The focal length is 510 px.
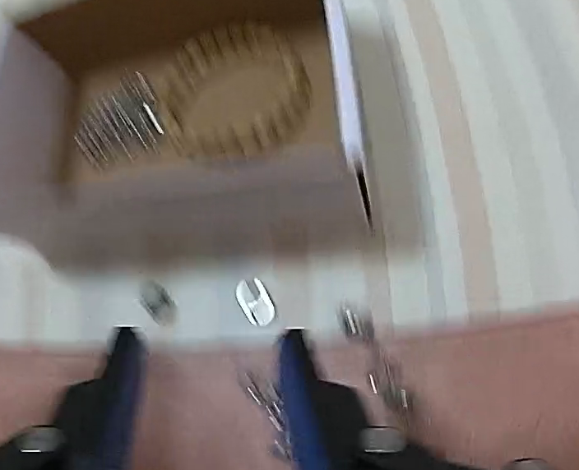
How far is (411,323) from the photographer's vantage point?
212mm

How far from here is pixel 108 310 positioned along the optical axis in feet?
0.803

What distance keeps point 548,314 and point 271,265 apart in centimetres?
12.7

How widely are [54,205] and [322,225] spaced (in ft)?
0.368

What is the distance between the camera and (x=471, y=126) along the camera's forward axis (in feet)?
0.751

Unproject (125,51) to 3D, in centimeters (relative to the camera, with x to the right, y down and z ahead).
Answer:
(-9.3, -10.7, 26.9)

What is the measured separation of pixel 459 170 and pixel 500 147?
0.079 feet

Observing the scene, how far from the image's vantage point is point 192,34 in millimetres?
262

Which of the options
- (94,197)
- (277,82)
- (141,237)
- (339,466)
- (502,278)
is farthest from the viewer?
(277,82)

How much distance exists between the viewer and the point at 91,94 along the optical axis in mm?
284

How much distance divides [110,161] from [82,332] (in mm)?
96

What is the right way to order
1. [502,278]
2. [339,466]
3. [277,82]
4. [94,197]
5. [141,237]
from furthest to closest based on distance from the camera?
[277,82] → [141,237] → [502,278] → [94,197] → [339,466]

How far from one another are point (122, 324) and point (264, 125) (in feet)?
0.401

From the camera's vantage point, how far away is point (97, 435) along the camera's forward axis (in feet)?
0.253

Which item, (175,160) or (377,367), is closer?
(377,367)

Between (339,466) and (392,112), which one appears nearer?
(339,466)

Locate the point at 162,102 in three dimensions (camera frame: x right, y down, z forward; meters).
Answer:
(-0.069, -0.073, 0.266)

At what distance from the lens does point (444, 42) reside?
0.800 ft

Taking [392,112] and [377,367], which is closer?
[377,367]

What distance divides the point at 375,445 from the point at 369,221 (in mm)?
151

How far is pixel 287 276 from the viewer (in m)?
0.229

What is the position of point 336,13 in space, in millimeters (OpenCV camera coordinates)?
(20, -82, 177)

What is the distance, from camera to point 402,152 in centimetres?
23.4
